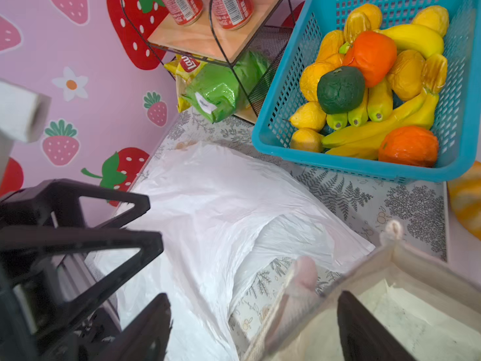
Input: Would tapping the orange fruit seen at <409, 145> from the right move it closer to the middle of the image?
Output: yes
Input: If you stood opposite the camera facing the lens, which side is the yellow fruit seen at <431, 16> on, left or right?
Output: left
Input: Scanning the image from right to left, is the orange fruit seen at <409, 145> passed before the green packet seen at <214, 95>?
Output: yes
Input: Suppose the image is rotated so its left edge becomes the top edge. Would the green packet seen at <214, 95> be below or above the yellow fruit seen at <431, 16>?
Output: above
